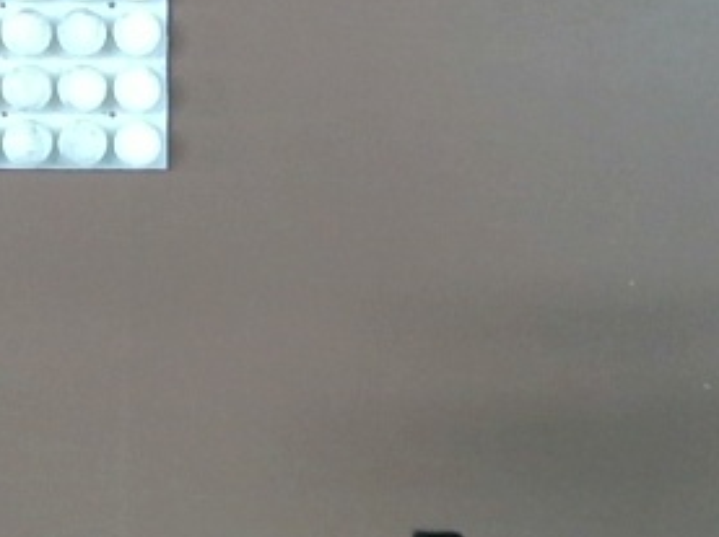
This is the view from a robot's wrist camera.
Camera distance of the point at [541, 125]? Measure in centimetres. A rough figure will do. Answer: ~61 centimetres
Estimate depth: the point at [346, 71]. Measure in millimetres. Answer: ~591 millimetres
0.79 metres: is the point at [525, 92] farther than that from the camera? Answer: No
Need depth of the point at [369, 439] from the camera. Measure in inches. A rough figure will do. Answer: ~25 inches
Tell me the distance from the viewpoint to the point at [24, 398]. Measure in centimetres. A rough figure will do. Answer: ~60 centimetres
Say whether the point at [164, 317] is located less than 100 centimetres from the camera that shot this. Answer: Yes
